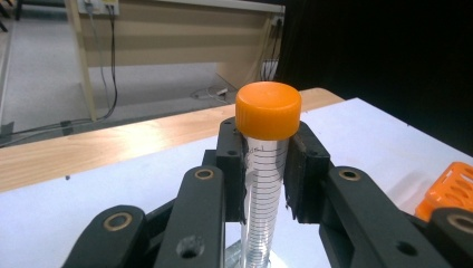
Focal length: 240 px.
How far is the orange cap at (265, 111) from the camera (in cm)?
8.5
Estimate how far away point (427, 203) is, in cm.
27.6
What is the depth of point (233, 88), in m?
2.13
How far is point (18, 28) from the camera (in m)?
2.55
